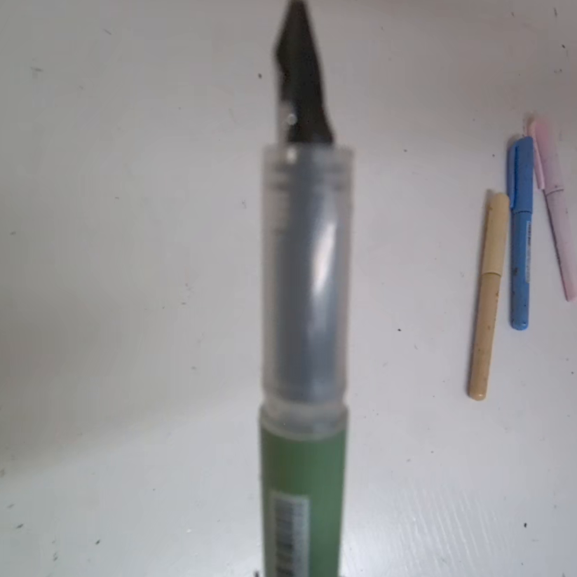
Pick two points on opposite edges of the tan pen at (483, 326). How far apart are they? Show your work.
Physical span ≈ 13.9 cm
Edge pixels: (474, 399), (500, 193)
Span in the image = √((500 - 474)² + (399 - 193)²) = 208 px
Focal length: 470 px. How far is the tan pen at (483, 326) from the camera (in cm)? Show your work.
Depth = focal length × physical span / span in the image = 470 × 13.9 / 208 = 31.4 cm
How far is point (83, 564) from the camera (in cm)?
19.6
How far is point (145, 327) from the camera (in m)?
0.219
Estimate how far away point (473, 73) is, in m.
0.348
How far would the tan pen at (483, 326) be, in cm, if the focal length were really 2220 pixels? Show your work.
Depth = focal length × physical span / span in the image = 2220 × 13.9 / 208 = 148.4 cm
